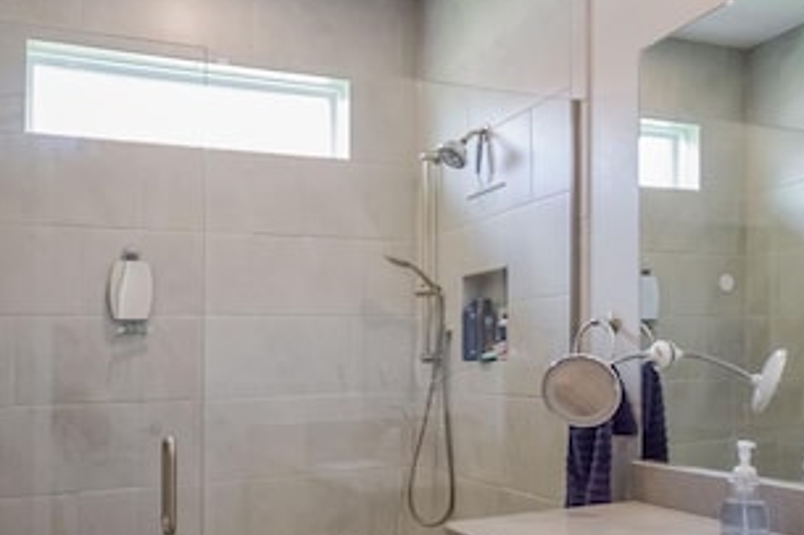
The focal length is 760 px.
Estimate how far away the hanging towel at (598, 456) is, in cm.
198.0
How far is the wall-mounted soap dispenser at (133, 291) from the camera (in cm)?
234.4
